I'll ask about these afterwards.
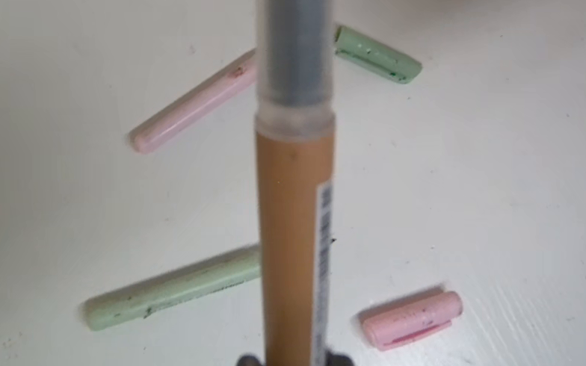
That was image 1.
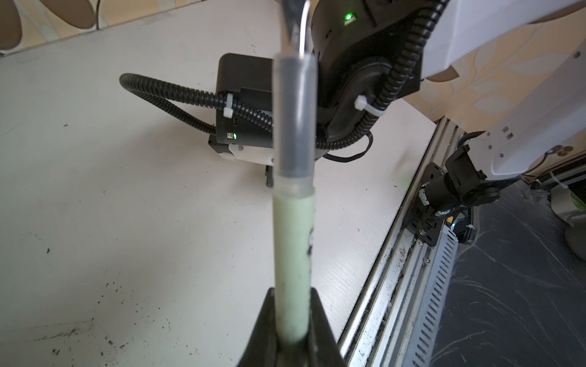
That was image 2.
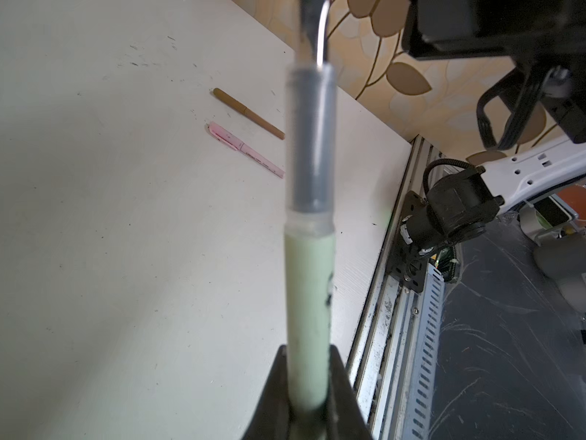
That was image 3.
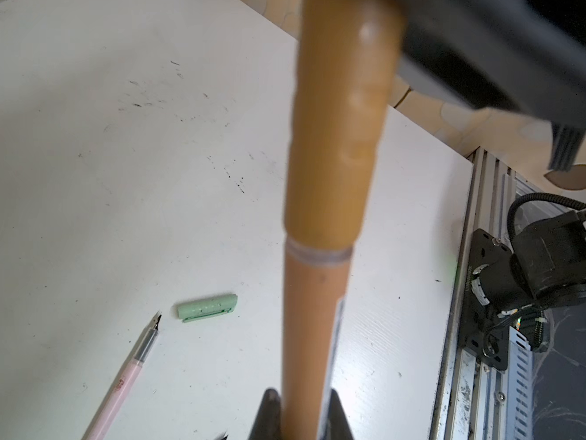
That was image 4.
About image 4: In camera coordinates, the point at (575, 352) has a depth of seventeen inches.
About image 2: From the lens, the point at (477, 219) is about eighteen inches away.
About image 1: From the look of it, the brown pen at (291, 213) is three inches from the camera.
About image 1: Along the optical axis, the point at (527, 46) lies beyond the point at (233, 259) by four inches.
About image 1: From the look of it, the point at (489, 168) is thirteen inches from the camera.
